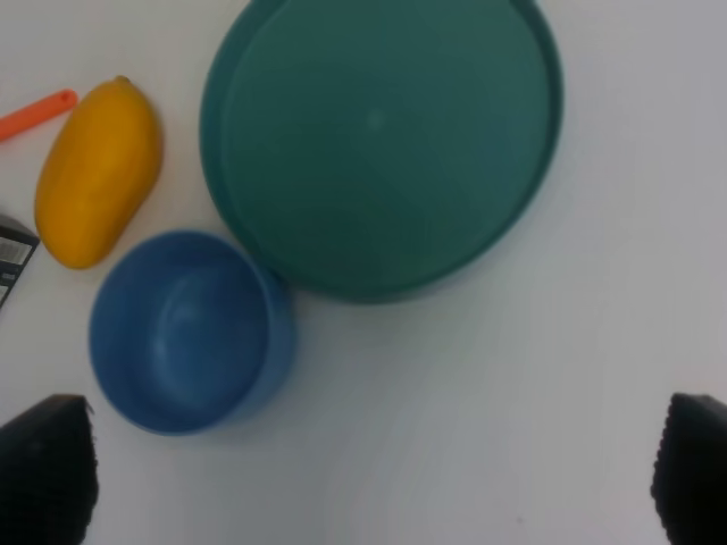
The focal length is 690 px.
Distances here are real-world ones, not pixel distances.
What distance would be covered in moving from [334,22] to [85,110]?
169 mm

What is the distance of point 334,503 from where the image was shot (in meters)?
0.396

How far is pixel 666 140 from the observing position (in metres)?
0.397

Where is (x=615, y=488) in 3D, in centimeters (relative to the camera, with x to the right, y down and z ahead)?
(12.9, 11.2, 36.2)

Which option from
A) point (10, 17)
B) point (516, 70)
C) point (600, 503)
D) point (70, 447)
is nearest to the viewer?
point (70, 447)

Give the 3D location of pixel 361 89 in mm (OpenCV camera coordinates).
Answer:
(-3, -119, 446)

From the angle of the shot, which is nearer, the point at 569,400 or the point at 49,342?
the point at 569,400

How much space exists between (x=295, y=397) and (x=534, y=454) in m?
0.141

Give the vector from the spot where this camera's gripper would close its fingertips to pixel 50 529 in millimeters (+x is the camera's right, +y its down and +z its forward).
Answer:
(-50, 8, -16)

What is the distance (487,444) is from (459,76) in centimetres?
22.2

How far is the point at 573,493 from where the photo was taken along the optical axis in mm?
367

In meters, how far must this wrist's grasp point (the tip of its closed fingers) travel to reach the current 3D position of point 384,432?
0.284

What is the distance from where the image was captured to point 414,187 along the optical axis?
0.423 m

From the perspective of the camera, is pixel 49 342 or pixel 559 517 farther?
pixel 49 342

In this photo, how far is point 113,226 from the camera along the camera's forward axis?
1.463ft

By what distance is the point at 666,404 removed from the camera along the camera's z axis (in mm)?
366

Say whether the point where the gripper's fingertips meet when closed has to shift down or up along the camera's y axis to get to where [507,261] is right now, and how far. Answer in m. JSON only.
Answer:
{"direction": "up", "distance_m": 0.037}

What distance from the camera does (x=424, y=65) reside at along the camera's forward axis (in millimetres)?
439

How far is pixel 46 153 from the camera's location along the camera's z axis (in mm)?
498

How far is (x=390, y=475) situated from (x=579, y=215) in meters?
0.184

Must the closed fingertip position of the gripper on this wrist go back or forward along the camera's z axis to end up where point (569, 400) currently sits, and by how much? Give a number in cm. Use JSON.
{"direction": "forward", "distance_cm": 25.8}

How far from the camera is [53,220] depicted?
0.428 metres

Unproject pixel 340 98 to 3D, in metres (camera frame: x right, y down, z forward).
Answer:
(-0.017, -0.113, 0.448)

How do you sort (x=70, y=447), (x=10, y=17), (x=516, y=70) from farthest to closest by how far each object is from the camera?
1. (x=10, y=17)
2. (x=516, y=70)
3. (x=70, y=447)

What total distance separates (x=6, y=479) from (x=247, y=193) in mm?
367

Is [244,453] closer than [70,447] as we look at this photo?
No

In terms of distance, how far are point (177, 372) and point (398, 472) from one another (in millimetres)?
153
